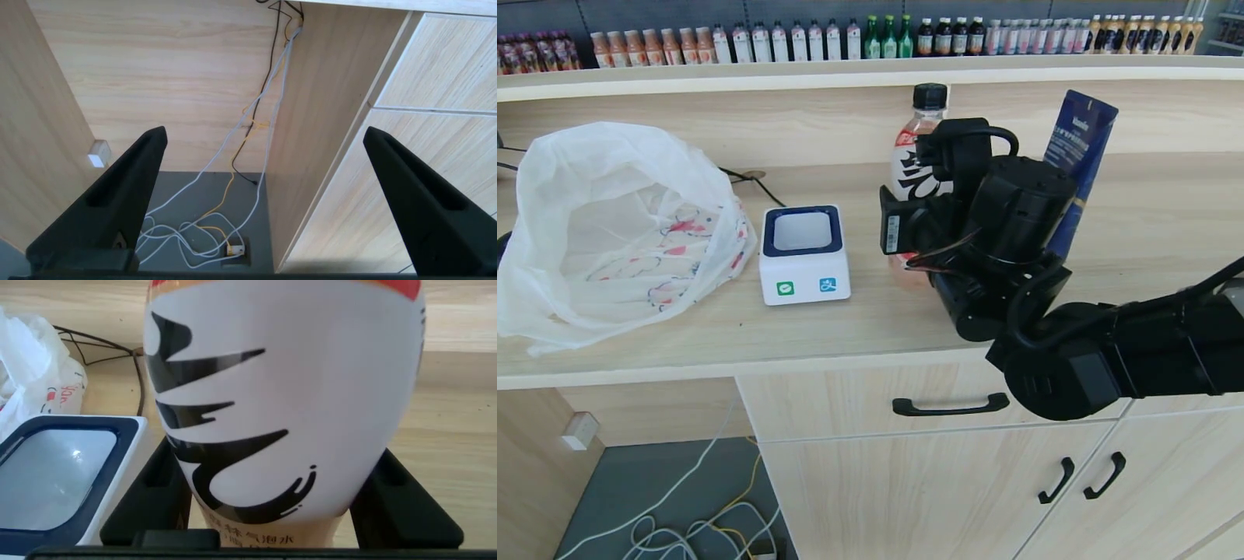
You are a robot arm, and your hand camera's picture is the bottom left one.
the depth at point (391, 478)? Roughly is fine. 8 cm.
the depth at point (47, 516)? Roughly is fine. 13 cm.
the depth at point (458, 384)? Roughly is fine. 35 cm.
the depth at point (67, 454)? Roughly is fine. 16 cm.
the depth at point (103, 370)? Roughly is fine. 42 cm.
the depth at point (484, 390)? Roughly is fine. 34 cm.
